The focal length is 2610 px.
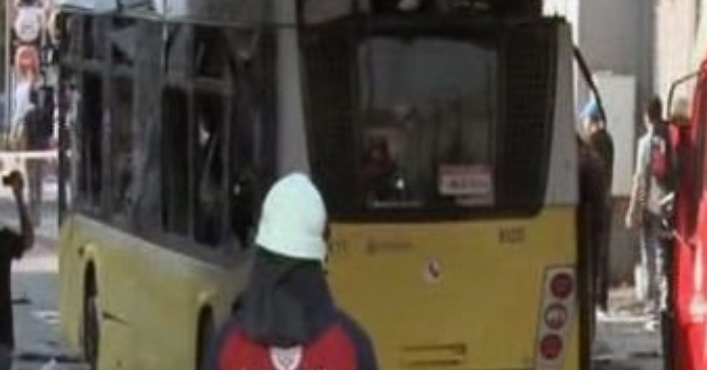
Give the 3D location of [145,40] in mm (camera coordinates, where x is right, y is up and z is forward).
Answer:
(-1464, 1015, 18442)

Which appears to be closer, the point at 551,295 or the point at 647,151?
the point at 551,295

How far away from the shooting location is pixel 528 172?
15.6 meters

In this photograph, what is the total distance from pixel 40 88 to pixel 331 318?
31.5 m

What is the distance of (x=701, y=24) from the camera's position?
2739 cm

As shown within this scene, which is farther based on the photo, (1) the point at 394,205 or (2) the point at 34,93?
(2) the point at 34,93

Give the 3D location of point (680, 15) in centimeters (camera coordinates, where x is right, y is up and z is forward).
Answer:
(351, 182, 2804)

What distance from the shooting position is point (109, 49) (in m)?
19.7

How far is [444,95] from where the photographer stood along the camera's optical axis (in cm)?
1550

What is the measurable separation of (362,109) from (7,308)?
3.00 metres

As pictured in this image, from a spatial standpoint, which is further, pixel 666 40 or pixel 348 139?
pixel 666 40

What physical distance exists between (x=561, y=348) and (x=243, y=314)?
9.10 meters

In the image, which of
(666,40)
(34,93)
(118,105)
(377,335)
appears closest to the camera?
(377,335)

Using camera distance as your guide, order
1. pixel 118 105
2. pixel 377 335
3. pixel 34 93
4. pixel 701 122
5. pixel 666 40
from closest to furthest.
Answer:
1. pixel 701 122
2. pixel 377 335
3. pixel 118 105
4. pixel 666 40
5. pixel 34 93

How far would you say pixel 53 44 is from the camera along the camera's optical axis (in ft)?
75.6

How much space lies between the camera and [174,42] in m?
17.5

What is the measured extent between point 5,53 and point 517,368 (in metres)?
37.2

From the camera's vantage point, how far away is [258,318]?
21.0 feet

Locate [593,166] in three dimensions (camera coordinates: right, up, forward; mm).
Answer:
(1555, 122, 16952)

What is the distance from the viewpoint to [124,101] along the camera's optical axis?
19297 millimetres

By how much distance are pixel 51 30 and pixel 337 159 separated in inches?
381

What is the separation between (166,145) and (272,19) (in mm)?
2607

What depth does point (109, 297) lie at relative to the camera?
64.1ft
